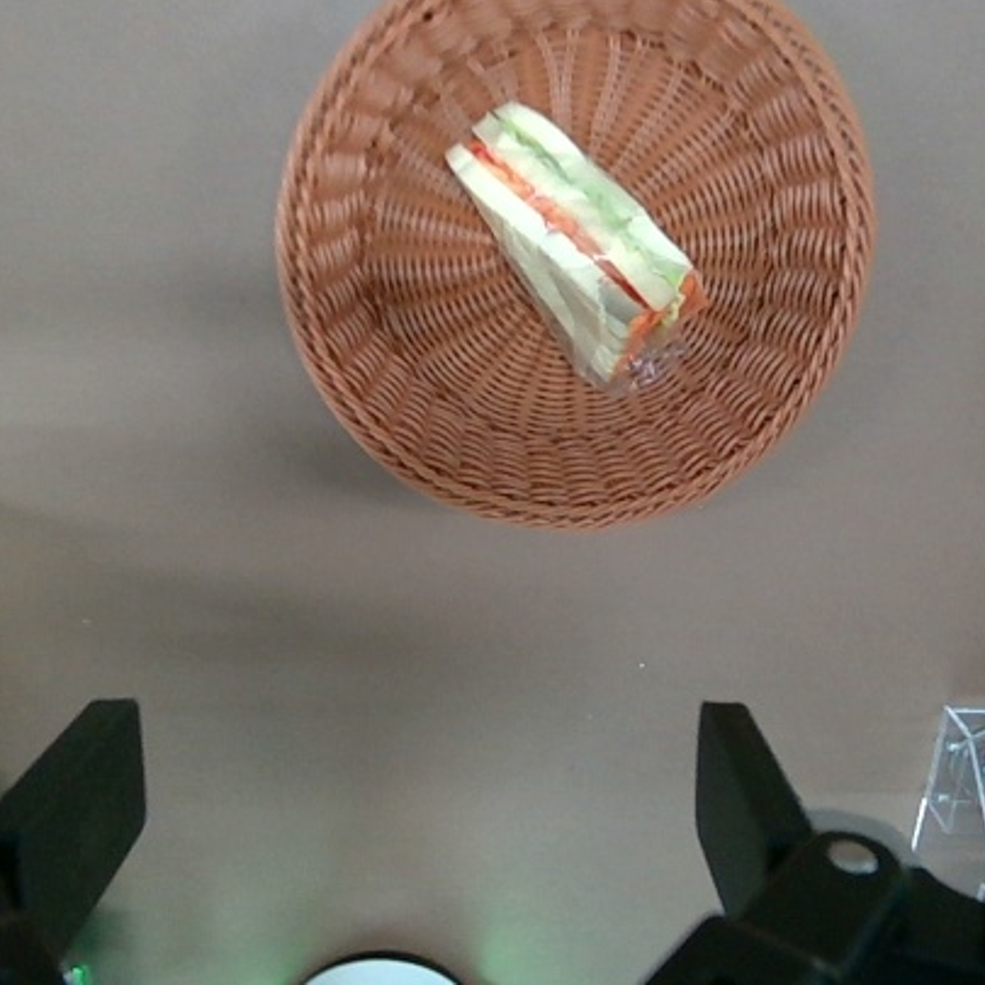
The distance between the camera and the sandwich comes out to 41.0 cm.
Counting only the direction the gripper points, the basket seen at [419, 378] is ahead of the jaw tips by 37.0 cm.
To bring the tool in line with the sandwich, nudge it right.
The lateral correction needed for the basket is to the left.
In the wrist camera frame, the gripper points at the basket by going up.
